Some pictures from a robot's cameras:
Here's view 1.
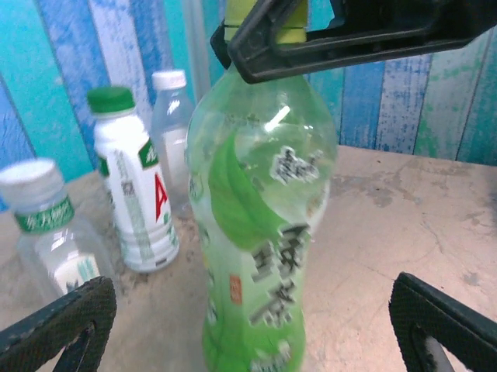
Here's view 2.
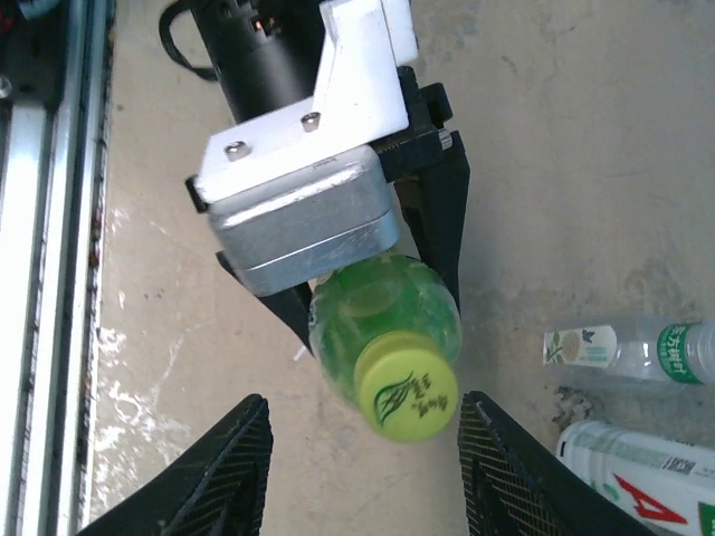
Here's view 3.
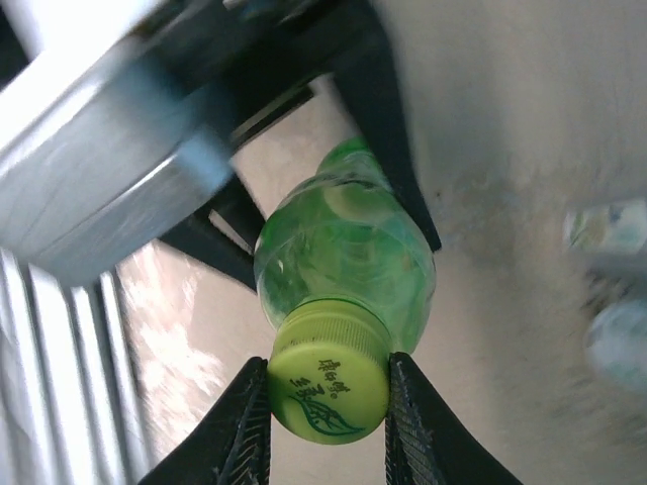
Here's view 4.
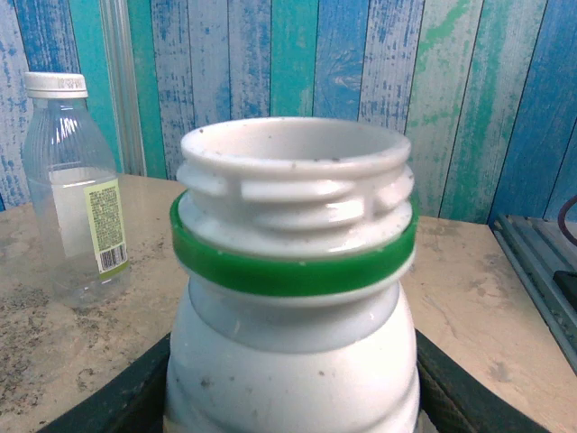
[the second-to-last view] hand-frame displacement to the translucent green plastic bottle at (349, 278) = Right: 0.5 centimeters / up: 1.4 centimeters / forward: 2.2 centimeters
